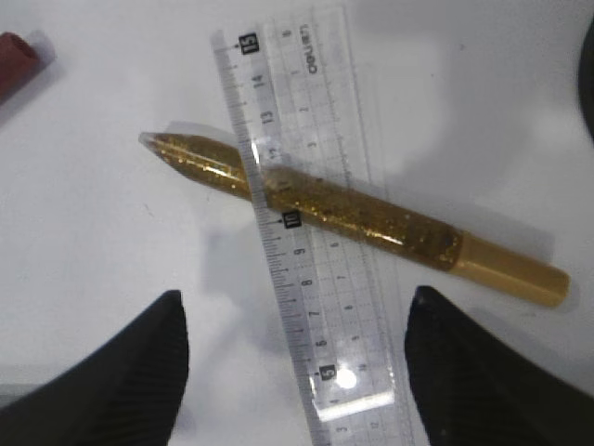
Of the two, the surface at <579, 421> and the surface at <425, 402>, which is closest to the camera? surface at <579, 421>
Is the surface at <362, 229> in excess of 80 mm from the lens? (Y/N) Y
Distance, the surface at <45, 198> to the surface at <425, 402>? Report lengths in millimeters. 129
Need depth of the surface at <147, 66> from the camera. Report lengths in millimeters. 144
